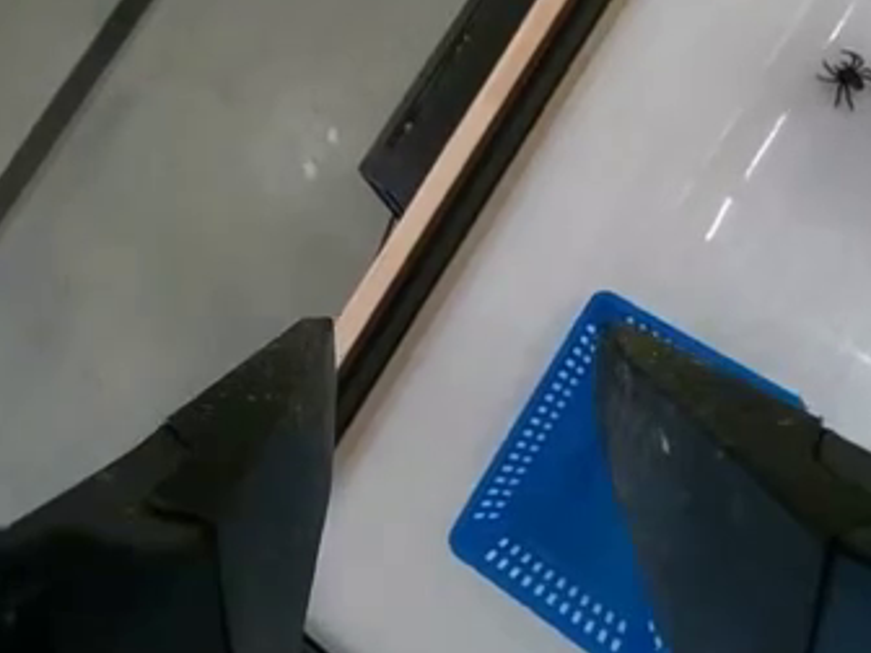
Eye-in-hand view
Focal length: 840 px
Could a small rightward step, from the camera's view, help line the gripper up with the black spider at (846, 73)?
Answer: yes
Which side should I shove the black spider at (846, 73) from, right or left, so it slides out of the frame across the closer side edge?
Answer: left
